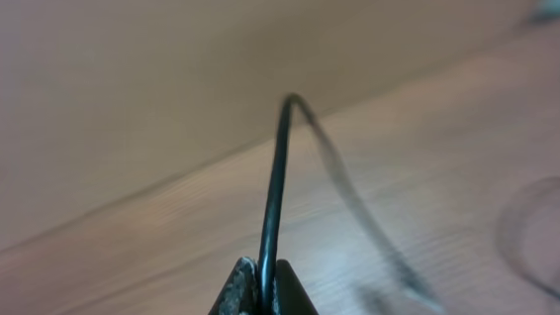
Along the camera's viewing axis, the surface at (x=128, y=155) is 51 cm out.
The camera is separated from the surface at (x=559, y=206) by 43 cm.
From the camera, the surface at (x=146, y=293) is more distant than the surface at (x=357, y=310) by 9 cm.
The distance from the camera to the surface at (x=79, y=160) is 49 cm.
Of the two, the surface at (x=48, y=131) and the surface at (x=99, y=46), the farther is the surface at (x=48, y=131).
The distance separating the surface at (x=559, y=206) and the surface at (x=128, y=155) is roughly 62 cm.
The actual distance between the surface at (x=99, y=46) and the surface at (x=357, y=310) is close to 46 cm.
